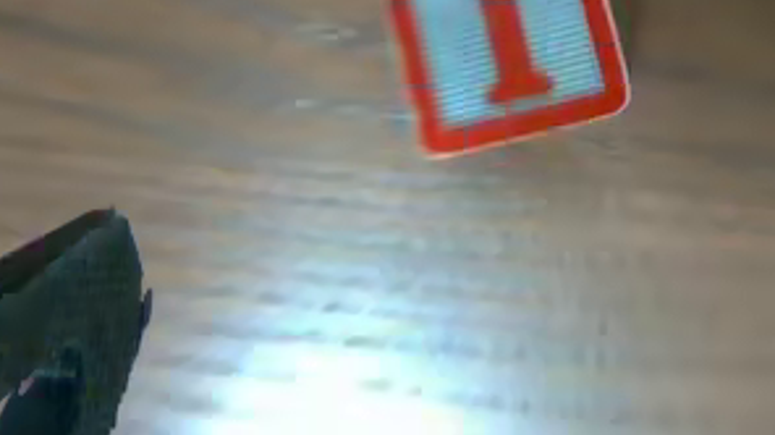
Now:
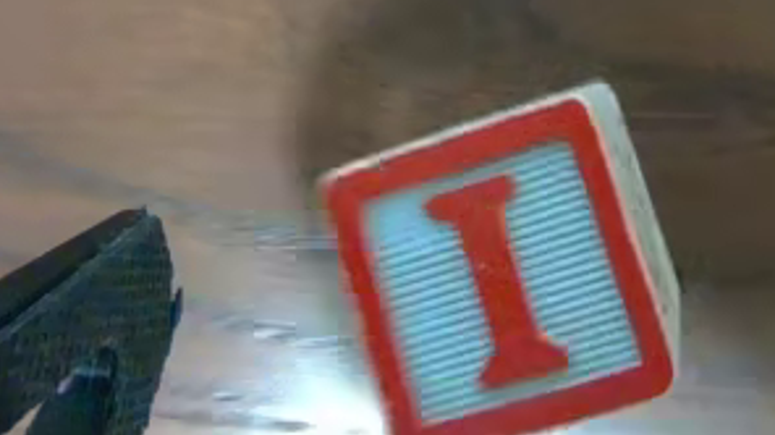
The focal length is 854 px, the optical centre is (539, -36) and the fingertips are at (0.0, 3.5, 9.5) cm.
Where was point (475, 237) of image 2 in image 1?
out of view
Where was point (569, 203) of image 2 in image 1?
out of view
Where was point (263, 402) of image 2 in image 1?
[310, 158]
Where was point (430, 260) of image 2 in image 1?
[457, 14]
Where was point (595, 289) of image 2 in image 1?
[575, 39]
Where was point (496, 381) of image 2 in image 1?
[499, 99]
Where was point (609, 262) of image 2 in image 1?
[587, 21]
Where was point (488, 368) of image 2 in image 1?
[494, 91]
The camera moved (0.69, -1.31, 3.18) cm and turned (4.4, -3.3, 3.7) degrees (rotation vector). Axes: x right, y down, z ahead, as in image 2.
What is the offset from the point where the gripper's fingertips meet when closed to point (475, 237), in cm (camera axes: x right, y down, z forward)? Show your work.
Match in image 1: out of view, so can't triangulate
Estimated depth ≈ 8.4 cm
Right of the camera = (x - centre x) * depth / focal length = (475 - 539) * 8.4 / 854 = -0.6 cm
Down from the camera = (y - centre y) * depth / focal length = (237 - (-36)) * 8.4 / 854 = 2.7 cm
Offset = (right, down, depth) - fingertips = (-0.6, 2.7, 8.4) - (0.0, 3.5, 9.5) = (-0.6, -0.8, -1.1) cm
Between the fingers? maybe
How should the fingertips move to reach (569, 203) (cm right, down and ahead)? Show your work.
Match in image 1: out of view, so can't triangulate
Estimated depth ≈ 8.3 cm
Right of the camera = (x - centre x) * depth / focal length = (569 - 539) * 8.3 / 854 = 0.3 cm
Down from the camera = (y - centre y) * depth / focal length = (203 - (-36)) * 8.3 / 854 = 2.3 cm
Offset = (right, down, depth) - fingertips = (0.3, 2.3, 8.3) - (0.0, 3.5, 9.5) = (0.3, -1.2, -1.2) cm
Between the fingers? maybe
